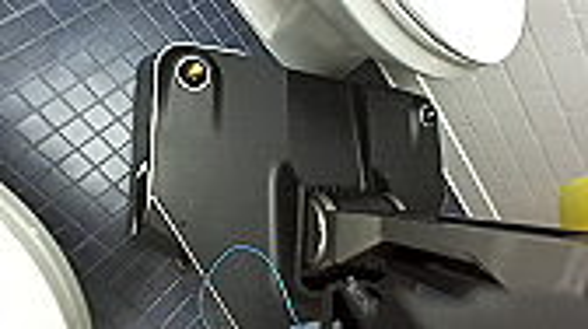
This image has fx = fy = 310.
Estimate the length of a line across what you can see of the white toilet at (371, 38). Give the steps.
Actual span: about 58.3 cm
Endpoints: (260, 38), (519, 38)
Span in the image = 519 - 260 = 259 px
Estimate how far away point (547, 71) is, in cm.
75.0
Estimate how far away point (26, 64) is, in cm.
63.0
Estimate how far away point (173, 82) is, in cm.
48.0
